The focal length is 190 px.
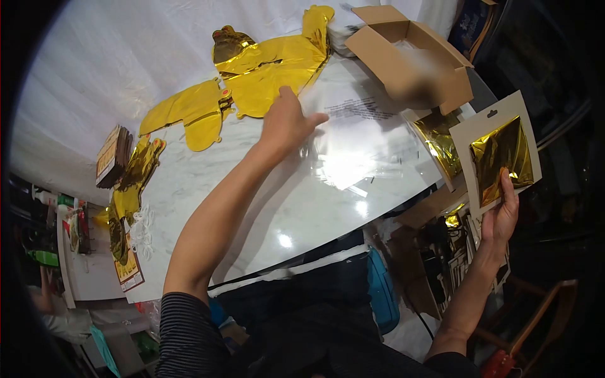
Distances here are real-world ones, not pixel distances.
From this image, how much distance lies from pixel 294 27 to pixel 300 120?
0.451m

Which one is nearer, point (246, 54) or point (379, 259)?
point (246, 54)

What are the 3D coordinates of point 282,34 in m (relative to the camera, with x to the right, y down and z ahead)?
(-0.074, -0.479, 0.487)

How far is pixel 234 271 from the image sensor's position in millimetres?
327

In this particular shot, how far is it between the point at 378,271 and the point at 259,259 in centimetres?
42.8

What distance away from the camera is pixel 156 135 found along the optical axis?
18.05 inches

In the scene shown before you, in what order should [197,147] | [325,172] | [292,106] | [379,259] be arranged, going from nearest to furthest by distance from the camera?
[292,106]
[325,172]
[197,147]
[379,259]

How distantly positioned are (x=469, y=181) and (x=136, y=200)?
2.520 ft

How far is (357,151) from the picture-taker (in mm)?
350

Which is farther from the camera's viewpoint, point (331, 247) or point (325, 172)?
point (331, 247)

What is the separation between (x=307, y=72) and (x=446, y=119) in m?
0.349

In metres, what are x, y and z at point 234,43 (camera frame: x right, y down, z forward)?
(-0.219, -0.428, 0.451)

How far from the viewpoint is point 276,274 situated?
1.552ft

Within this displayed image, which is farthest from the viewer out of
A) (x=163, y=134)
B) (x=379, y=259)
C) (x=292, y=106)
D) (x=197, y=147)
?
(x=379, y=259)

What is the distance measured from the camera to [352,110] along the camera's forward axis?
37.6 centimetres

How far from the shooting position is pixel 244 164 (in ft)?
0.835

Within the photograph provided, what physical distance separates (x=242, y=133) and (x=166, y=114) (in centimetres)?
33.0

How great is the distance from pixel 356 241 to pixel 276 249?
9.77 inches

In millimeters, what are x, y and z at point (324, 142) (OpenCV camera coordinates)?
(36, -76, 361)

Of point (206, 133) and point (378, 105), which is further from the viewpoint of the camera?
point (206, 133)

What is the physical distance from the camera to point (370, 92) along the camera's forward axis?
0.381 meters

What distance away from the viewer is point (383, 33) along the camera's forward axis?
0.470 metres

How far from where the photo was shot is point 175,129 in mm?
444
